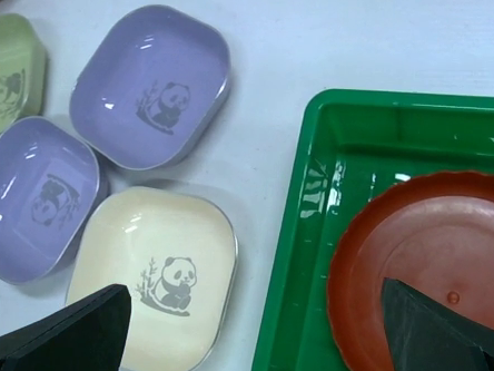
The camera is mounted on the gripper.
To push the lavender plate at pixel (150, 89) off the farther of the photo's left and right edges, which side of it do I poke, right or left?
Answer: left
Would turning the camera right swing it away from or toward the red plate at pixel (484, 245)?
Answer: toward
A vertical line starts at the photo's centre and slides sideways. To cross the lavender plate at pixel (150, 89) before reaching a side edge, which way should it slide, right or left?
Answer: left
